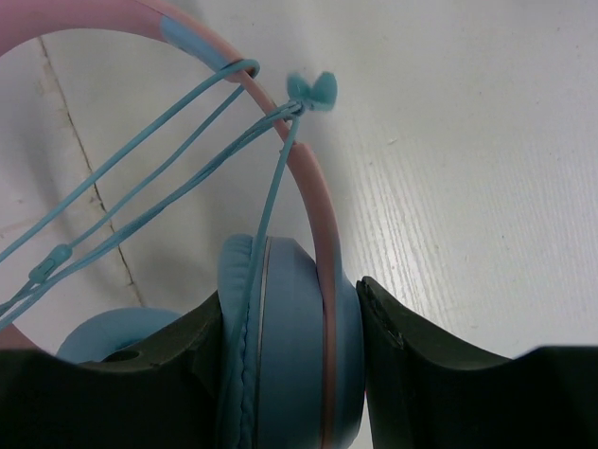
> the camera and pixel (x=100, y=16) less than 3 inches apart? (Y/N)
N
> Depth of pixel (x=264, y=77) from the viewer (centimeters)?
25 centimeters
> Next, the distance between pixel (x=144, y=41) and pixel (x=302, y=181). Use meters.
0.20 meters
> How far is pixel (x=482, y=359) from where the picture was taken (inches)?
3 inches
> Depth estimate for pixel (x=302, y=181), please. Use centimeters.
12 centimeters
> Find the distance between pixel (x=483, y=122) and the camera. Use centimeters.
24 centimeters
